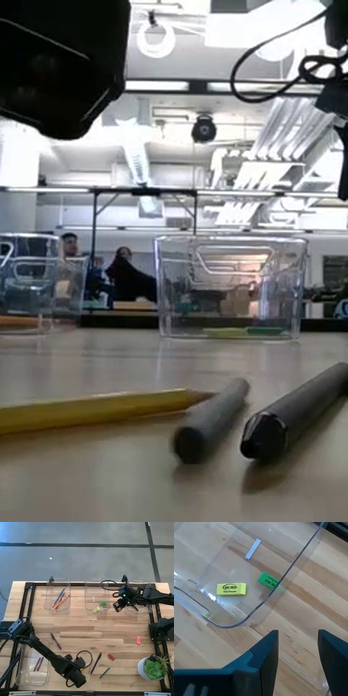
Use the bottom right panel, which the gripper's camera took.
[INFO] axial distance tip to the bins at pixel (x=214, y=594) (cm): 17.6
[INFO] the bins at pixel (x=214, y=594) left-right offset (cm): 13.8 left
